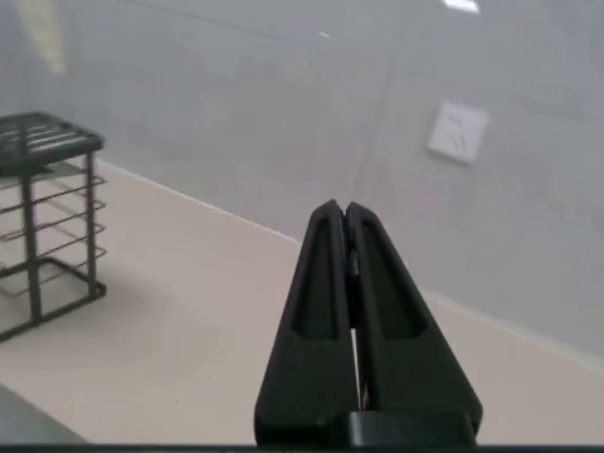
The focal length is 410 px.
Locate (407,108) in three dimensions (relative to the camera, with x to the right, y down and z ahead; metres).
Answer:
(0.195, -0.219, 0.754)

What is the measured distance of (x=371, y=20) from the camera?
731mm

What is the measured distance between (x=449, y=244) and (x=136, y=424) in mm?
627

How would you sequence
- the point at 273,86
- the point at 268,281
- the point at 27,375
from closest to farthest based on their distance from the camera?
the point at 27,375 → the point at 268,281 → the point at 273,86

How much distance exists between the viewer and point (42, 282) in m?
0.513

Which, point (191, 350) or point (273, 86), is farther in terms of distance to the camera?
point (273, 86)

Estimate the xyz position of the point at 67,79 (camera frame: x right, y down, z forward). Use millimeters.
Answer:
(-594, -371, 1045)

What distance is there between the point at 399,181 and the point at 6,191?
2.290ft

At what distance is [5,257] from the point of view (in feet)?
1.798

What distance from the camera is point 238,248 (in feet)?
2.171

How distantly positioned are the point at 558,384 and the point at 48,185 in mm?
864

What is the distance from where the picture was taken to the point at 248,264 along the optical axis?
0.628 meters

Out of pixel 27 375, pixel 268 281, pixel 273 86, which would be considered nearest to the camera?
pixel 27 375

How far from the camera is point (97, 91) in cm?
101.6

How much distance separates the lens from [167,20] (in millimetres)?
883

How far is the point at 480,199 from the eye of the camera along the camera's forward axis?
753 mm

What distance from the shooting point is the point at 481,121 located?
71.3cm

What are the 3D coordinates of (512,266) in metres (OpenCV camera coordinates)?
(0.402, 0.076, 0.767)

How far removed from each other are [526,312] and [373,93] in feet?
1.673

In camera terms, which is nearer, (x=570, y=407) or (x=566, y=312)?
(x=570, y=407)

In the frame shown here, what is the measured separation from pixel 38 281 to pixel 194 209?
0.324m

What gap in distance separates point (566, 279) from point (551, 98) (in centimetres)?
32.9
